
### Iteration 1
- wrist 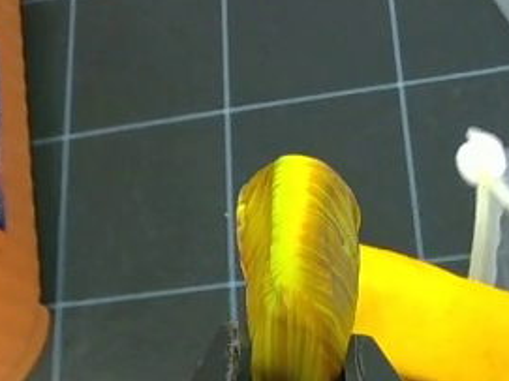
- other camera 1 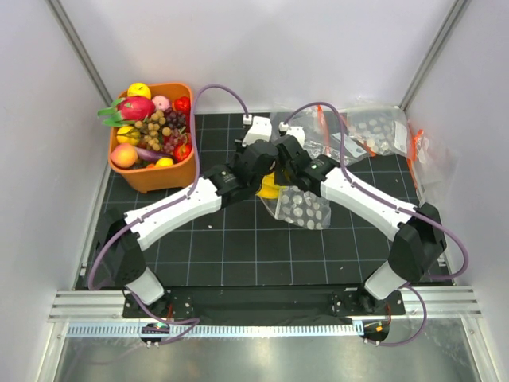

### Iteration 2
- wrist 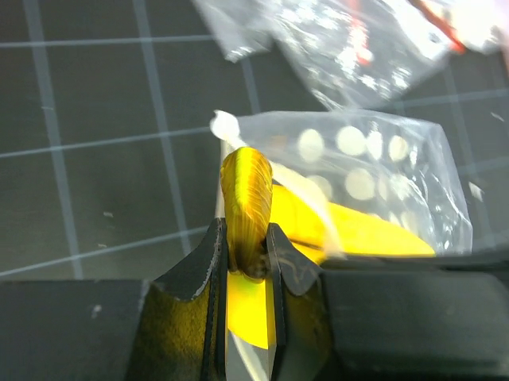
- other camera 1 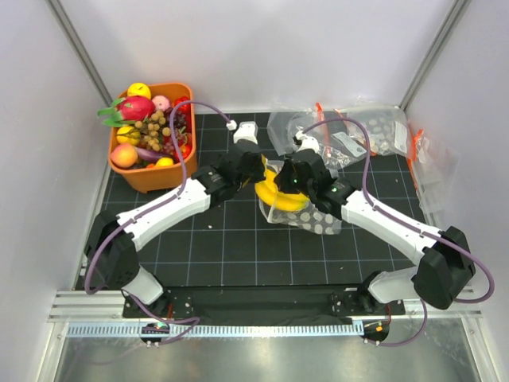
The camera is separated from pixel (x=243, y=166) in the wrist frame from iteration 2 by 0.12 metres.
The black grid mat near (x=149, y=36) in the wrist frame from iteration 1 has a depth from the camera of 0.49 metres.
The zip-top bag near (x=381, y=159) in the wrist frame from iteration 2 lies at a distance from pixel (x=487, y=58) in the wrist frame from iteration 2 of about 0.27 metres.
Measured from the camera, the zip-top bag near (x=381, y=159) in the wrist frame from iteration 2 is 0.41 metres away.
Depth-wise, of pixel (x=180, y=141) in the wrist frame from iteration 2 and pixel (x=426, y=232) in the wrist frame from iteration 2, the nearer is pixel (x=180, y=141) in the wrist frame from iteration 2.
